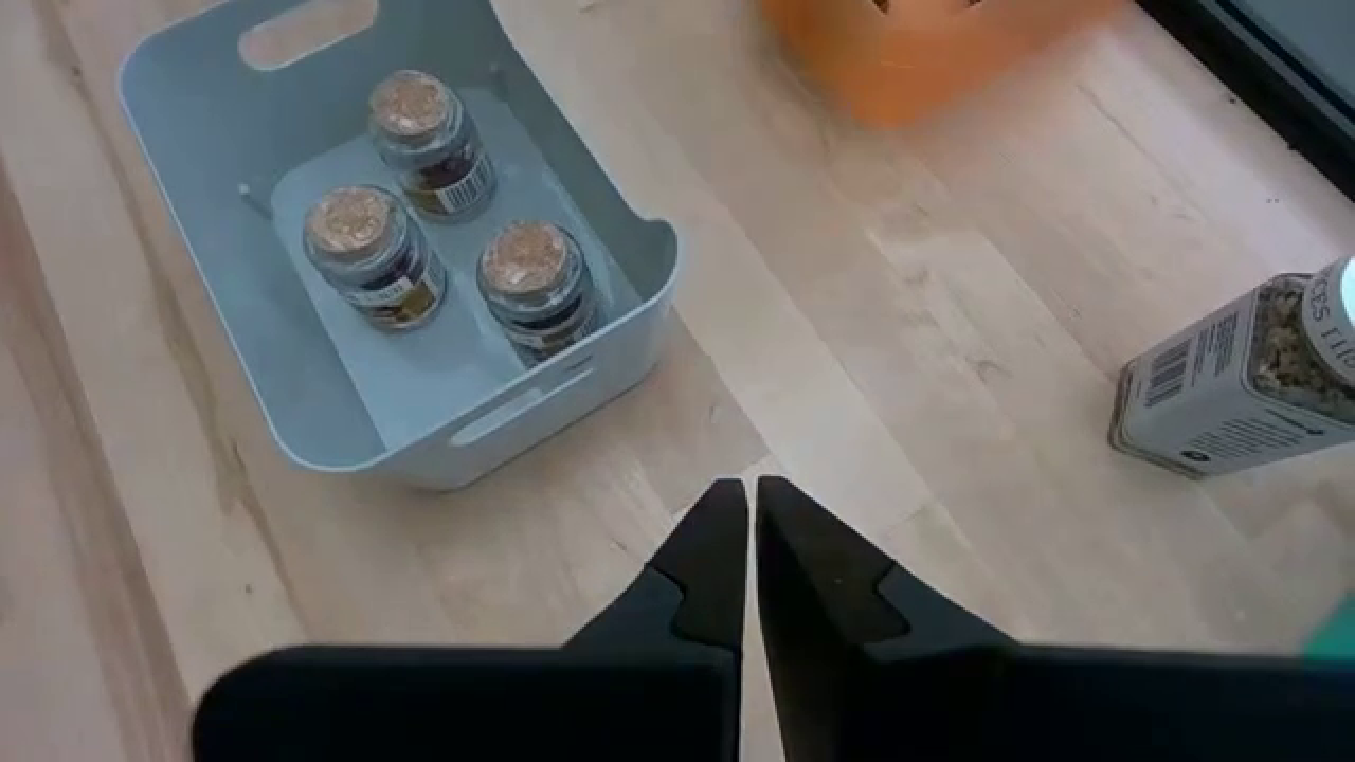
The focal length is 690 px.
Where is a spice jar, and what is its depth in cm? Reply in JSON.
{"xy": [426, 136], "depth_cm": 26.2}
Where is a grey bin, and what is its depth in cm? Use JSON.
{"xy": [416, 405], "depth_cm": 28.5}
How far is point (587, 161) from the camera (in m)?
0.27
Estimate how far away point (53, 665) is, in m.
0.25
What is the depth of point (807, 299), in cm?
30.2
